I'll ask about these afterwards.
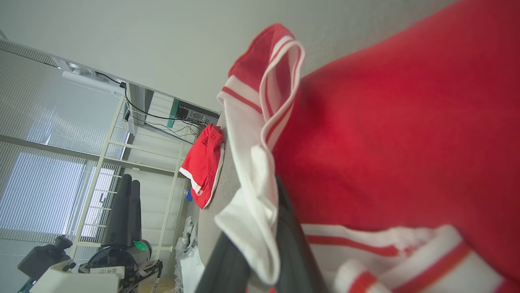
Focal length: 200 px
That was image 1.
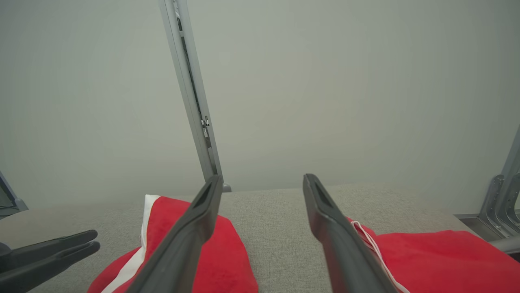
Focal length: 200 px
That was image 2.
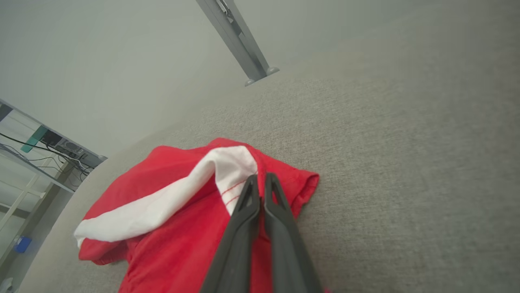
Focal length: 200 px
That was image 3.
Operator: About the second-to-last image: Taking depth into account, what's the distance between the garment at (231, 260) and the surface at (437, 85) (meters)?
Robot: Around 0.73 m, point to point.
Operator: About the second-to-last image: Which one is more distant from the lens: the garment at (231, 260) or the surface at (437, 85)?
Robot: It would be the surface at (437, 85).
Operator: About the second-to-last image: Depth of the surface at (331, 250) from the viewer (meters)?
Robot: I'd say 0.07 m.
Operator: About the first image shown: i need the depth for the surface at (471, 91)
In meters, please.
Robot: It's about 0.08 m away.
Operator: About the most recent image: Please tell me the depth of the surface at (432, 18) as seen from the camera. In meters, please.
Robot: The depth is 0.20 m.
